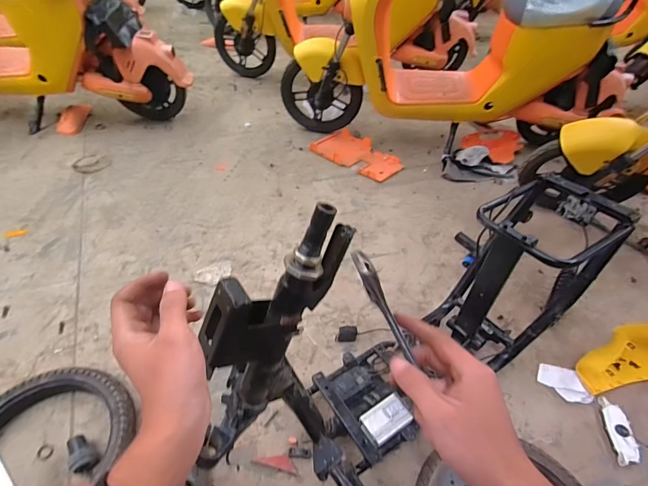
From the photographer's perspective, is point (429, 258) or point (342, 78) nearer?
point (429, 258)

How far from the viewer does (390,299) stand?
1102mm

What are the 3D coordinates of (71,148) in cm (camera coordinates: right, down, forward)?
(-116.4, -43.1, 161.1)

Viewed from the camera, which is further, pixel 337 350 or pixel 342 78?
pixel 342 78

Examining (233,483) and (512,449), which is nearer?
(512,449)

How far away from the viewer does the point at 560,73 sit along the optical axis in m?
1.53

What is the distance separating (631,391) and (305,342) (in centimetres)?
85.8

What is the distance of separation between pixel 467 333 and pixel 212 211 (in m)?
0.99

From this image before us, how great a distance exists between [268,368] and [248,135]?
5.026ft

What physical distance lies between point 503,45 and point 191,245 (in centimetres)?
143.3

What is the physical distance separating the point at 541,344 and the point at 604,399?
18.5 cm

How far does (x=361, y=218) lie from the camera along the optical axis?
4.556 ft

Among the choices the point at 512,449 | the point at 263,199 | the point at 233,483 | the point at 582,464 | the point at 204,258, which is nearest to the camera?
the point at 512,449

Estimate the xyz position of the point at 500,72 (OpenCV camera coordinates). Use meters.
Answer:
(0.715, -0.689, 1.540)

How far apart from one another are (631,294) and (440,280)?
25.18 inches

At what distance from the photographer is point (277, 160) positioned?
1638 mm

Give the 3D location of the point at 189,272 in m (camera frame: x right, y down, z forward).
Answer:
(-0.440, 0.099, 1.130)

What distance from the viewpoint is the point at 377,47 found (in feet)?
4.61

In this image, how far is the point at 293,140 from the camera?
1764 millimetres

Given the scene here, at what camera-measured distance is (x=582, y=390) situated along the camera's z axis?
91.6cm

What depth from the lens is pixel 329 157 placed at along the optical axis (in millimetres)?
1674

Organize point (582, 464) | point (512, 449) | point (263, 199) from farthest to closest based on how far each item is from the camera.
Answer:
point (263, 199) → point (582, 464) → point (512, 449)

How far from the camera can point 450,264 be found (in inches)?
48.85
